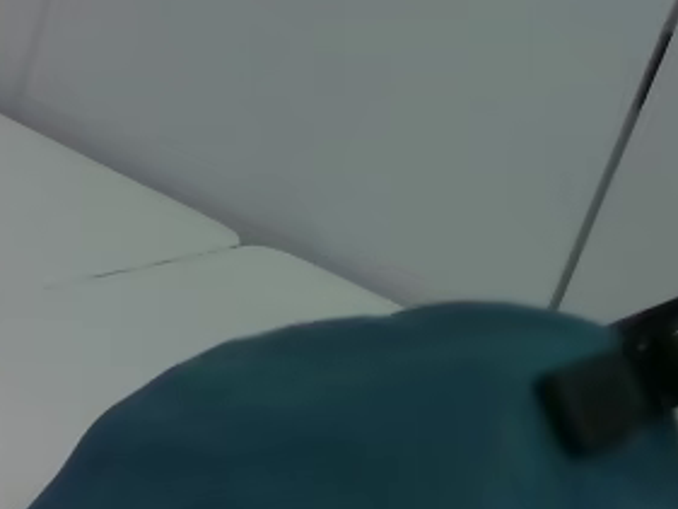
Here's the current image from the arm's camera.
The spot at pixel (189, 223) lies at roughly 34.6in from the camera.
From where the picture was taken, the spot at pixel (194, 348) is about 26.9in away.
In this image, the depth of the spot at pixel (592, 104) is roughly 32.8in.
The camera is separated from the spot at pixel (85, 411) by 22.5in.
